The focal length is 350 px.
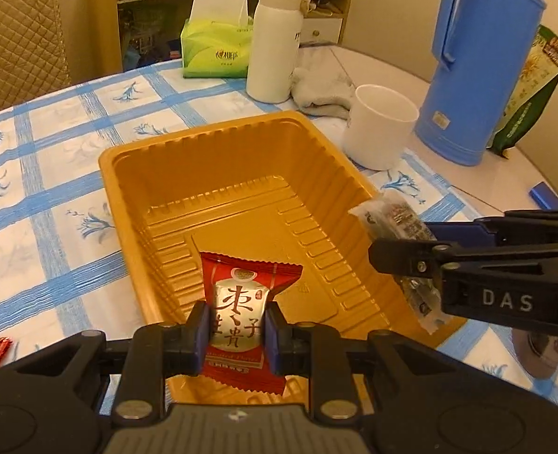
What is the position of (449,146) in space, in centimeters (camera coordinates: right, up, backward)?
(26.4, 12.0, -48.2)

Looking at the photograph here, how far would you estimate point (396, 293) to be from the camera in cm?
28.9

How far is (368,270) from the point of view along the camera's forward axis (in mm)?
311

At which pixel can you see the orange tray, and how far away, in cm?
(227, 190), 36.6 cm

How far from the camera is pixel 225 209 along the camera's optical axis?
348 mm

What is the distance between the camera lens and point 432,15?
0.927 m

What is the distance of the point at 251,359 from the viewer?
0.144 meters

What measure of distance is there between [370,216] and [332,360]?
13.0cm

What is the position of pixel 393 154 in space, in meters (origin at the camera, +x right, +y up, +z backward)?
(0.143, 0.088, -0.412)

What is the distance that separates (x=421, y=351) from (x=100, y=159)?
0.945 feet

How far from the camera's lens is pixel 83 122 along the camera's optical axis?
41.3 cm

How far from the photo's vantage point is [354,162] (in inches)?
17.15

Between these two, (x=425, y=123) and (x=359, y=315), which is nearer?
(x=359, y=315)

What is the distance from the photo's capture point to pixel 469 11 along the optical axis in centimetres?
35.1

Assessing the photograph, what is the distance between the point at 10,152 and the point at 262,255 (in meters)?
0.361

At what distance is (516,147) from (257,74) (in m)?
0.538

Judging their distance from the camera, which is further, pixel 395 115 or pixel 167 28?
pixel 167 28

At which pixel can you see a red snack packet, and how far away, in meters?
(244, 317), 0.143 meters
